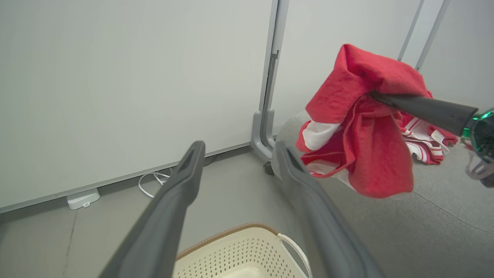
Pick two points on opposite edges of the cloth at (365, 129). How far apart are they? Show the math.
Physical size ≈ 12.5 cm
Edges: (347, 183), (390, 58)
Size in the image = √((390 - 347)² + (183 - 58)²) = 132 px
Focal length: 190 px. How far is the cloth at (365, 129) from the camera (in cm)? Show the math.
Depth = focal length · physical size / size in the image = 190 · 12.5 / 132 = 18.0 cm
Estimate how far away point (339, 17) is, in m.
0.841
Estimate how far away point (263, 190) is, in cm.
76.8
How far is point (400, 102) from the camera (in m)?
0.158
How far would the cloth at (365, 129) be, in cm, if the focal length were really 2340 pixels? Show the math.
Depth = focal length · physical size / size in the image = 2340 · 12.5 / 132 = 221.6 cm
